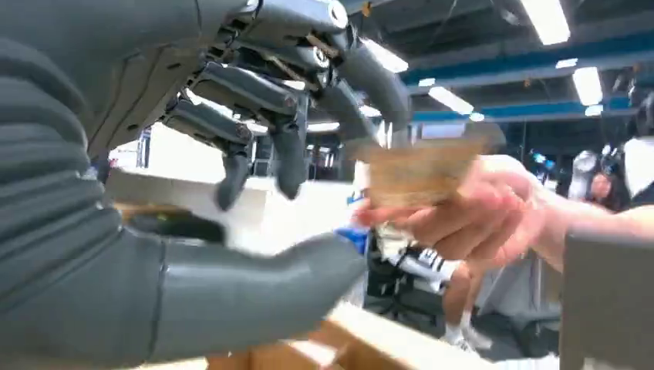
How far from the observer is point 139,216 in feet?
3.276

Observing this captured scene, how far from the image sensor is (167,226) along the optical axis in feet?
3.113

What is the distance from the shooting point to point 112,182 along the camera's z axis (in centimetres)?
124.1

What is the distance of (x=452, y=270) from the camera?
5.462 feet

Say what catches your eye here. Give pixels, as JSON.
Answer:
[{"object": "card", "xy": [416, 172]}]
